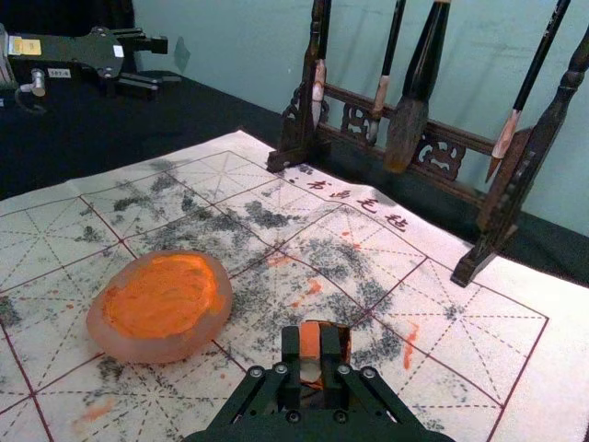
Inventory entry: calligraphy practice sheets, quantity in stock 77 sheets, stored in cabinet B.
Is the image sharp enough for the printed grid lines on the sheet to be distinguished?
Yes, the lines are distinguishable.
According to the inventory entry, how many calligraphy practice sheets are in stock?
77 sheets.
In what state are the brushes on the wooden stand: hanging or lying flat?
Hanging, bristles downward.
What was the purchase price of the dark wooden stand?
The photo cannot show what the stand cost.
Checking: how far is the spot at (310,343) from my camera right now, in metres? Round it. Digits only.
0.15
